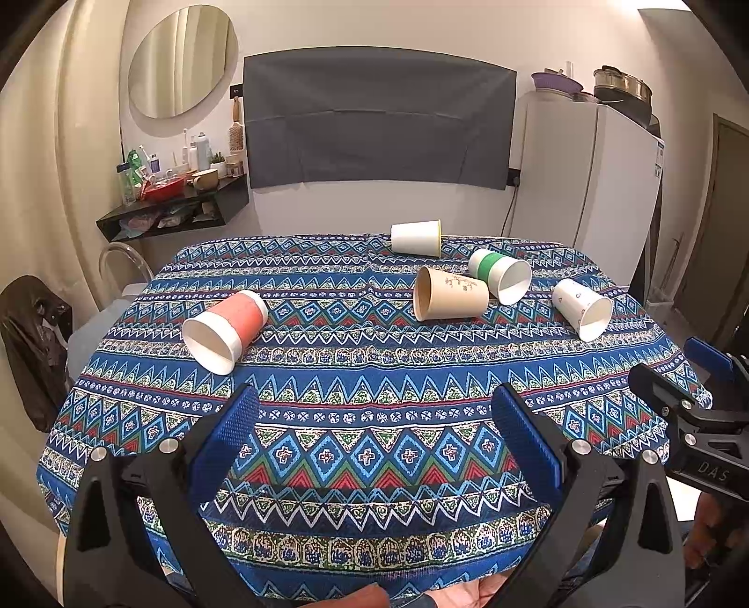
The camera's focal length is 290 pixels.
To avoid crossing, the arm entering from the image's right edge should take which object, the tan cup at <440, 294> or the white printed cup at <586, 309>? The white printed cup.
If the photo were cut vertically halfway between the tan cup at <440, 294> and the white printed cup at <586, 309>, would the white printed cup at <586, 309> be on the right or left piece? Right.
